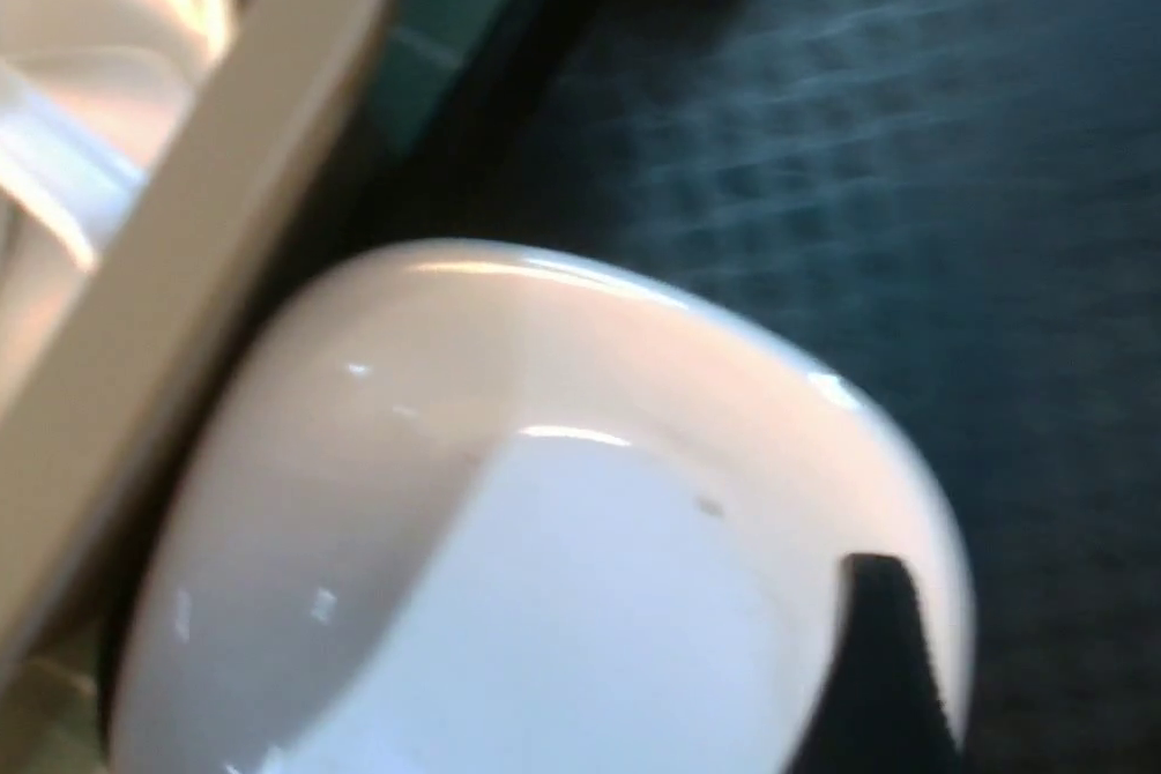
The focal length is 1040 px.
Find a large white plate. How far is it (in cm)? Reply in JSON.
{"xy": [535, 492], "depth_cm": 17.7}
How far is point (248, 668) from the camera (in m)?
0.17
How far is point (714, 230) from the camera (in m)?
0.19
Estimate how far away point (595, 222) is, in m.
0.19
